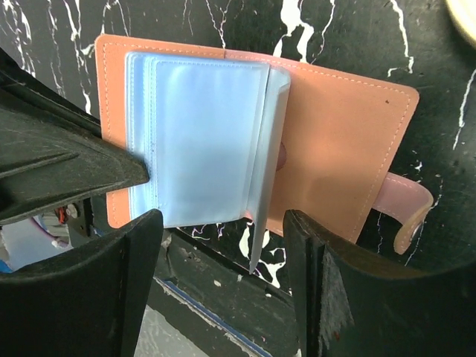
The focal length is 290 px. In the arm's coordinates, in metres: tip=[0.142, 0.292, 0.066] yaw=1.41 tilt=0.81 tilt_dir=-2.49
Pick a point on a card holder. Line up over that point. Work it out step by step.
Card holder: pixel (205, 117)
Where the gripper would land: (250, 197)
Gap right in the image: about -0.014 m
Gap up in the image: about 0.047 m
Image right, in the arm's axes = (cos(yaw), sin(yaw)) = (cos(1.41), sin(1.41)) = (0.160, 0.987)
Image up, in the arm's axes = (-sin(yaw), cos(yaw)) = (-0.987, 0.160)
Move = gap right * image right + gap up * image up = -0.014 * (0.160, 0.987) + 0.047 * (-0.987, 0.160) = (-0.049, -0.006) m
Target = tip + move = (0.142, 0.292) + (-0.049, -0.006) = (0.093, 0.286) m
Distance to move = sqrt((-0.049)^2 + (-0.006)^2) = 0.049 m
Lined up to begin with (within 0.02 m)? 0.049 >= 0.02, so no
